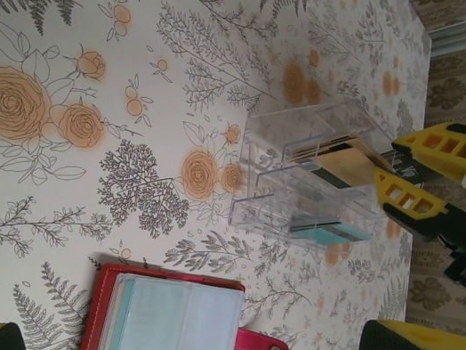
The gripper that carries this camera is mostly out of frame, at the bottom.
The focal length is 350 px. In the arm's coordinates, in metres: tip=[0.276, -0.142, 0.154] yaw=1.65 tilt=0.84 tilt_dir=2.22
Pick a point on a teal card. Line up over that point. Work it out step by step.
Teal card: pixel (327, 232)
Spot straight below the gripper: (22, 266)
Offset right in the image ~ 0.295 m
Offset up in the image ~ -0.003 m
Image right, in the arm's axes = (cos(yaw), sin(yaw)) = (cos(1.65), sin(1.65)) = (-0.079, 0.997)
Image up, in the arm's axes = (-sin(yaw), cos(yaw)) = (-0.997, -0.079)
Move = offset right * image right + offset up * image up = 0.295 * (-0.079, 0.997) + (-0.003) * (-0.997, -0.079) = (-0.020, 0.294) m
Goal = tip + move = (0.276, -0.142) + (-0.020, 0.294) = (0.256, 0.152) m
Distance to move = sqrt((-0.020)**2 + 0.294**2) = 0.295 m
Lined up to begin with (within 0.02 m)? 0.295 >= 0.02, so no
